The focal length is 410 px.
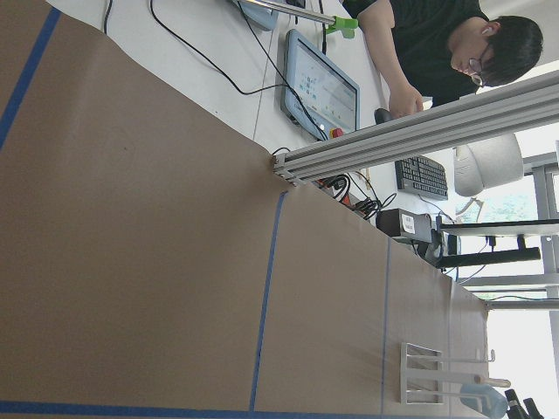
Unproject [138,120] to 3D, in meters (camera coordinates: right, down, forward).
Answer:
(-0.175, -0.113, 0.503)

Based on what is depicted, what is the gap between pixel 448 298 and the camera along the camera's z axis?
123.3 centimetres

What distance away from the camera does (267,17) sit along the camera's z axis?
33.99 inches

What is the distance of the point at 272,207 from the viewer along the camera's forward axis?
67.2 centimetres

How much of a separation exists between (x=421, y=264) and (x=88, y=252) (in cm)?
90.5

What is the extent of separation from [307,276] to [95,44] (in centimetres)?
47.5

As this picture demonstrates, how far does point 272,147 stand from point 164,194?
15.07 inches

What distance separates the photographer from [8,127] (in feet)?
1.289

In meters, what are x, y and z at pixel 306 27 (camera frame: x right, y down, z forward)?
(0.067, -0.468, 1.030)

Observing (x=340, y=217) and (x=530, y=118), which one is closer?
(x=530, y=118)

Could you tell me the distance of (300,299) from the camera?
695mm

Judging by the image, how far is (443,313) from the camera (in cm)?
118.6

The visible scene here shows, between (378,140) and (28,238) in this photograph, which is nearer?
(28,238)

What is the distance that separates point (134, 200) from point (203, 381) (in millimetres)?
247

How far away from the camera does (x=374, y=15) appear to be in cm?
128.0

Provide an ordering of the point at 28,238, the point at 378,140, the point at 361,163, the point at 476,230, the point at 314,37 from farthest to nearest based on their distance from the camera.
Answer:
the point at 476,230, the point at 314,37, the point at 361,163, the point at 378,140, the point at 28,238

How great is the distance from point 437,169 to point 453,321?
0.608 m

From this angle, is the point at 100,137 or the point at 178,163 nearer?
the point at 100,137

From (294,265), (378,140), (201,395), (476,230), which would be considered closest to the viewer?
(201,395)

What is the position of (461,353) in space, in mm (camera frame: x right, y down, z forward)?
(561, 436, 1252)

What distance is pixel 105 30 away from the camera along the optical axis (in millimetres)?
594

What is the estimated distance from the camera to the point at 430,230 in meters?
1.295

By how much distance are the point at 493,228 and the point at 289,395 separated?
0.766 meters
